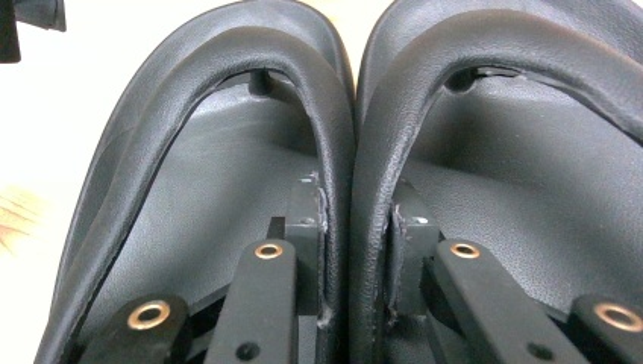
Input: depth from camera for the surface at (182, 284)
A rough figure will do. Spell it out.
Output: Thirteen centimetres
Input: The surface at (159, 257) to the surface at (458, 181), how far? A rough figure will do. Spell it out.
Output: Twelve centimetres
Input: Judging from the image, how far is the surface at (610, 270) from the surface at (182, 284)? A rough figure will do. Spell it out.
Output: Fourteen centimetres
